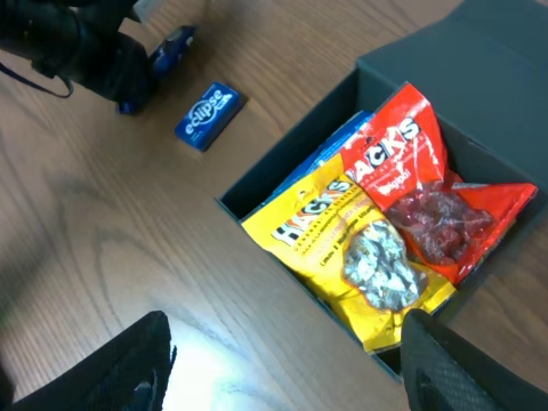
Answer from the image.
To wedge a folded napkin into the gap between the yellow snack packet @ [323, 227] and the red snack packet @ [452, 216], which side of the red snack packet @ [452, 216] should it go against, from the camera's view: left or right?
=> left
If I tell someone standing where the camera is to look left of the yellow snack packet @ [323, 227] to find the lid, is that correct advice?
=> no
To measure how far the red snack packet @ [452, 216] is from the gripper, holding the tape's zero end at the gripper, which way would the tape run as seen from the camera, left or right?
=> right
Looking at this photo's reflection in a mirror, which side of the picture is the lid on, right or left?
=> left
